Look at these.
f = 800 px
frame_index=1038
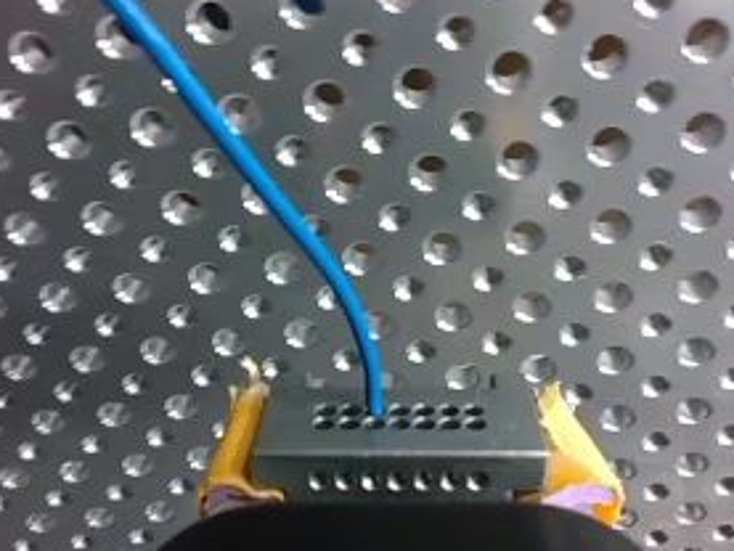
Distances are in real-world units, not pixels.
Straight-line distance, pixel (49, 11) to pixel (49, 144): 3.0 cm.
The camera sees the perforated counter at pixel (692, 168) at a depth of 18.1 cm.
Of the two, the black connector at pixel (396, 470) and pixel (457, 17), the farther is pixel (457, 17).
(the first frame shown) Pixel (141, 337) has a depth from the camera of 21.4 cm.
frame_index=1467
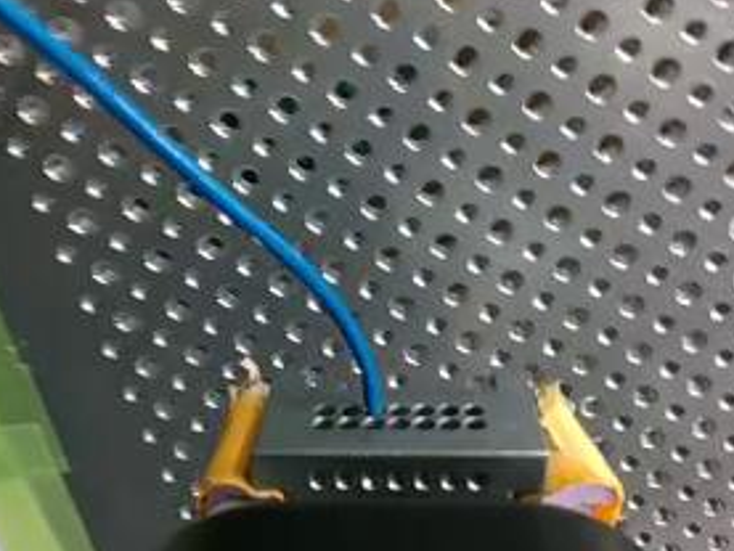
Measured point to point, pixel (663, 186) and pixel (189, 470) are 21.2 cm apart.
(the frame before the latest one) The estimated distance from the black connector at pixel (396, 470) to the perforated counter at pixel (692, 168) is 11.3 cm.
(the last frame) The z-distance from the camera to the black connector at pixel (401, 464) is 10.9 cm.
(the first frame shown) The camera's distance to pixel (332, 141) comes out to 18.2 cm.
